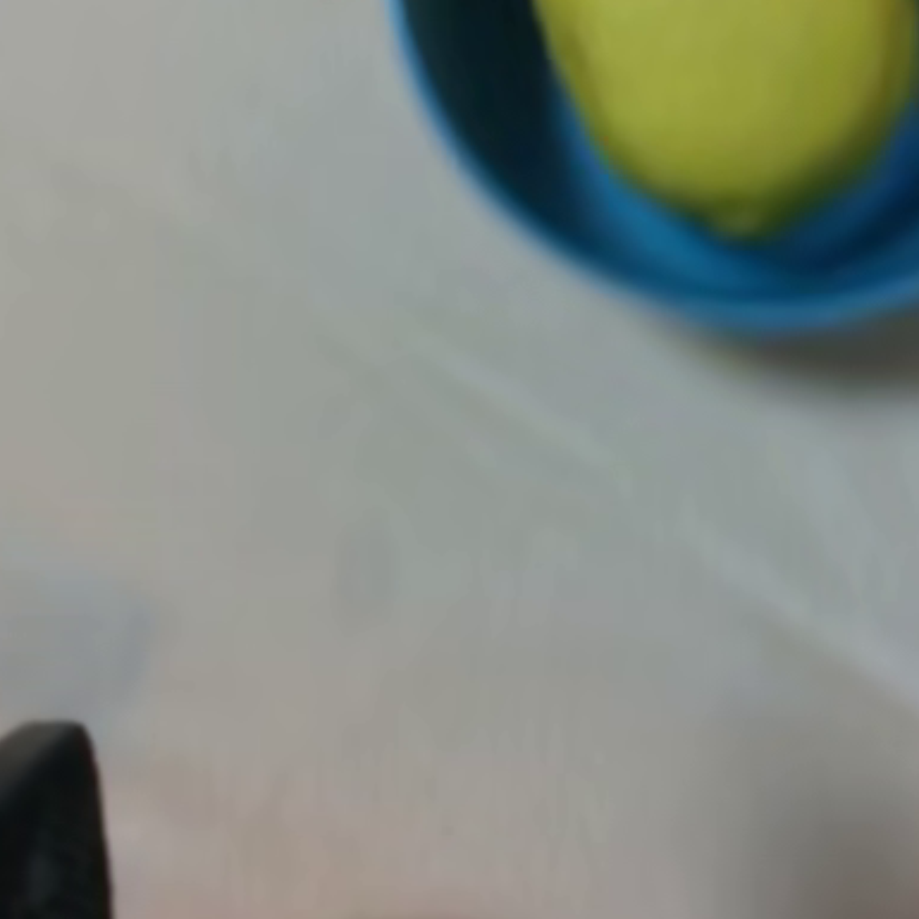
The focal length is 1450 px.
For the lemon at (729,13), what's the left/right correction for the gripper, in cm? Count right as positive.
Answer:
1.7
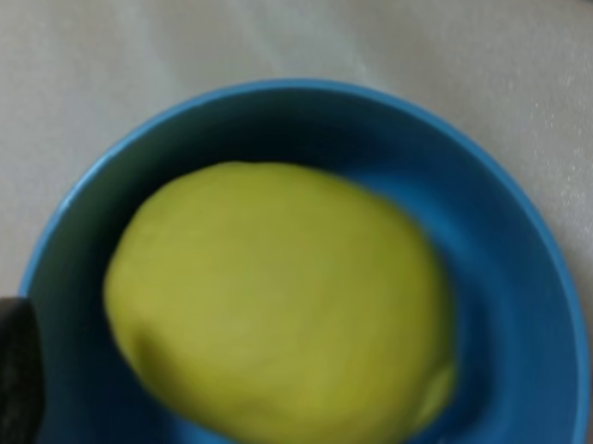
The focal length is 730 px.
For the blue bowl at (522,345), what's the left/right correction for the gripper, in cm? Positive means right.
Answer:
4.6
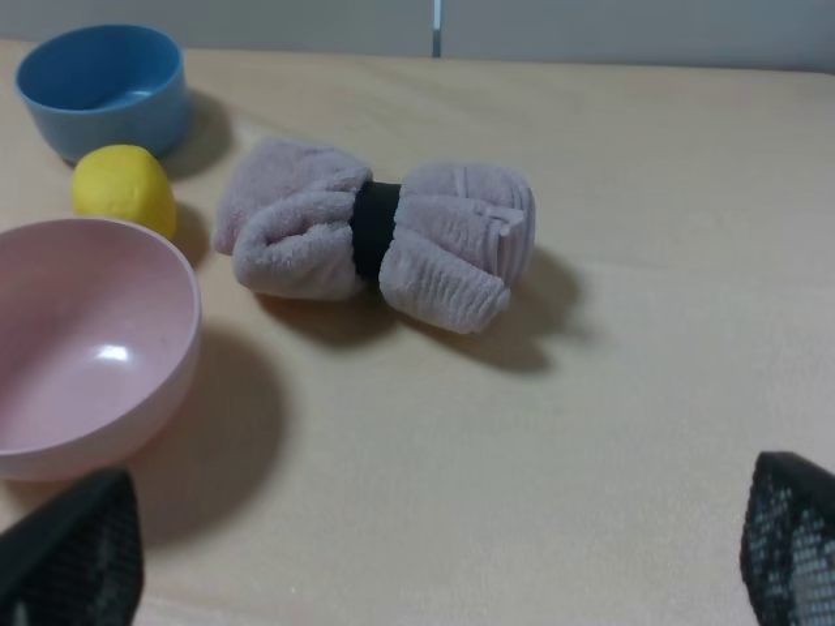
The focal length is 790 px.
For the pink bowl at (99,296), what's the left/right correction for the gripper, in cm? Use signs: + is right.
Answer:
-17.6
